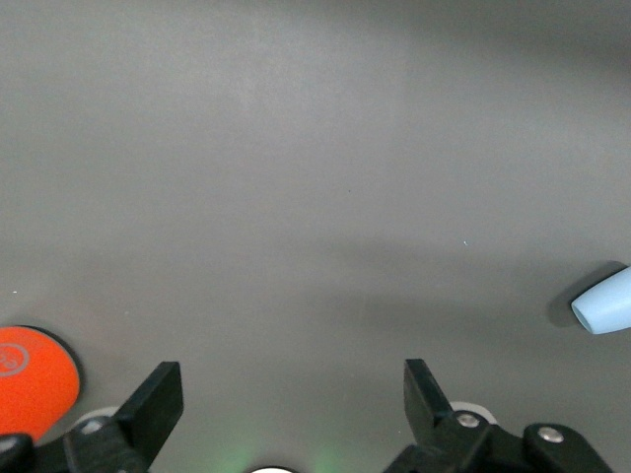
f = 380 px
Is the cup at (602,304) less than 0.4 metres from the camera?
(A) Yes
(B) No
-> B
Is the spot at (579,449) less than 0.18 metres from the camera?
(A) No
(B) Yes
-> B
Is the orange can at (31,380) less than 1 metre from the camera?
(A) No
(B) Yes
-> B
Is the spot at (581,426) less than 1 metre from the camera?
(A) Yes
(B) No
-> A
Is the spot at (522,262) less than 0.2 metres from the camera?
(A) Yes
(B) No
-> B
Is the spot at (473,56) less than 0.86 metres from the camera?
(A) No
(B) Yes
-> B
